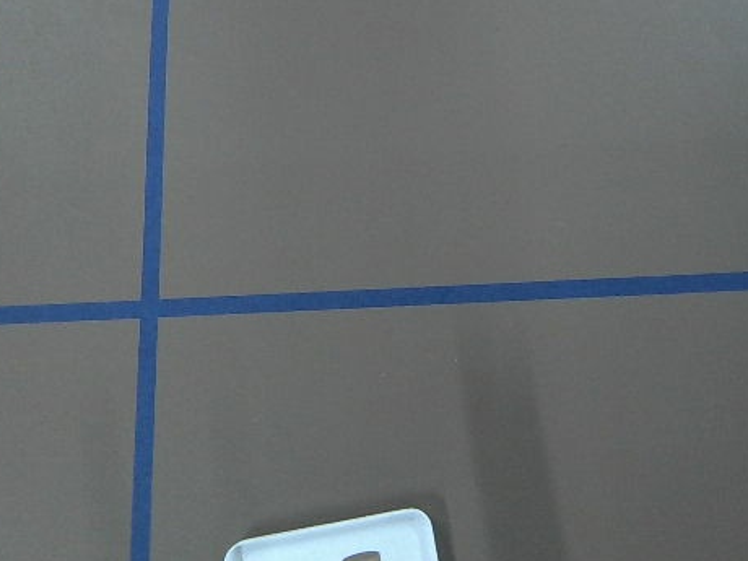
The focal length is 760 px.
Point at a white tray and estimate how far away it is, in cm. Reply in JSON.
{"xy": [400, 535], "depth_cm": 38.1}
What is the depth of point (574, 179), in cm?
42.7
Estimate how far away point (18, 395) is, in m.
0.408
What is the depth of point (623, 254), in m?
0.415
